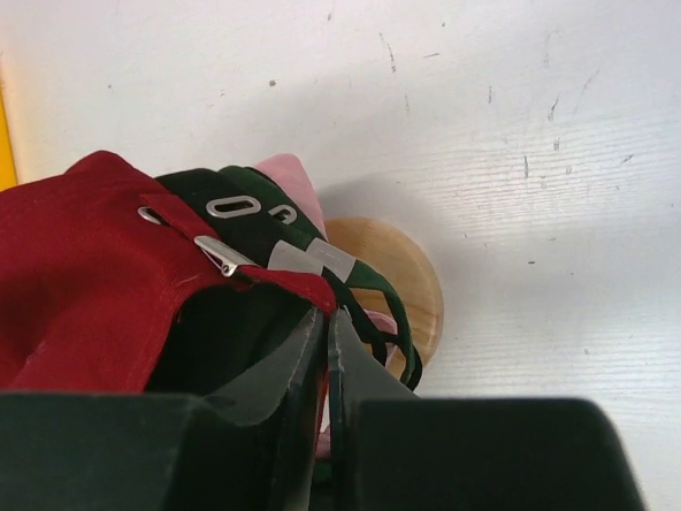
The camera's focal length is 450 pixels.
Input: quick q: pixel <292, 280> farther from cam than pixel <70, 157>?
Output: no
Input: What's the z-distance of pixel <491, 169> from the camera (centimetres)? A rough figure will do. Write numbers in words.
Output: thirty-four centimetres
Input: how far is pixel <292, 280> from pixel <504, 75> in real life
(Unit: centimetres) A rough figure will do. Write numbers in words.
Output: twenty-six centimetres
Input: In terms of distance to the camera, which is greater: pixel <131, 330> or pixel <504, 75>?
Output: pixel <504, 75>
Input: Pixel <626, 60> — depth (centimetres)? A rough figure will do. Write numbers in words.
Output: thirty centimetres
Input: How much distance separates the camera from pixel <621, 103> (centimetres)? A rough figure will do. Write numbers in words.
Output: thirty centimetres
